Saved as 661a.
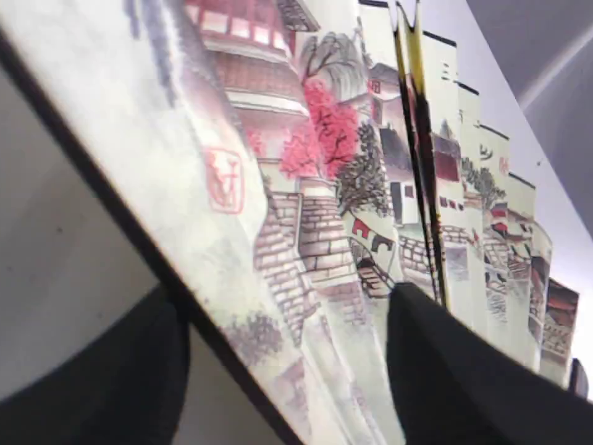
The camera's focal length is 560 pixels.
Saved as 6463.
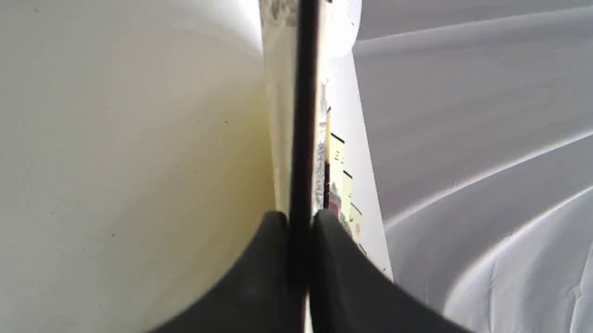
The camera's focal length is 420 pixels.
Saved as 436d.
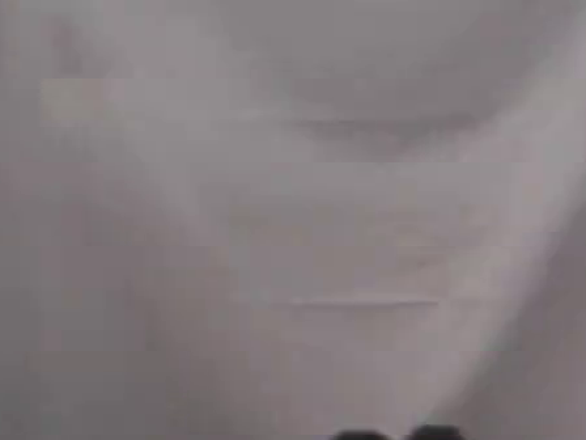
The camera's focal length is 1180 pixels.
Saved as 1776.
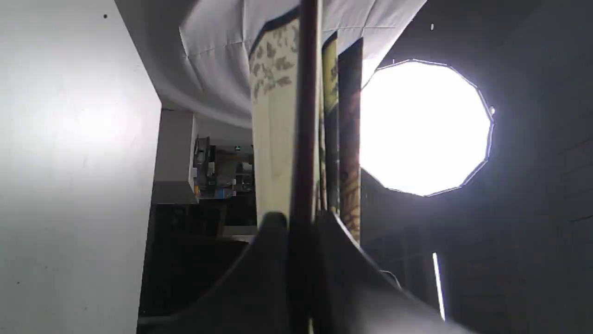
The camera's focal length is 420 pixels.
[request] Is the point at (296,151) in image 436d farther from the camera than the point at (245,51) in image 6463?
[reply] yes
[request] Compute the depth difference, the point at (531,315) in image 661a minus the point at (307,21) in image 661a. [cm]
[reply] around 19.2cm
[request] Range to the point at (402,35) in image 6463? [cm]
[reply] around 108.9cm
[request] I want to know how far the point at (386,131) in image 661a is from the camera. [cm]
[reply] around 27.3cm
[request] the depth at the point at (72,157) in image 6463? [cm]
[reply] around 17.2cm
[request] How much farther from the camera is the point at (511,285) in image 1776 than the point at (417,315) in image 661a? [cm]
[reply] 323.6cm
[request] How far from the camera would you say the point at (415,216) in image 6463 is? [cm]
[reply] around 136.0cm
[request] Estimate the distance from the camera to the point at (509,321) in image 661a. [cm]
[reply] around 37.6cm
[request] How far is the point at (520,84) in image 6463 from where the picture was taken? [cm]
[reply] around 108.8cm
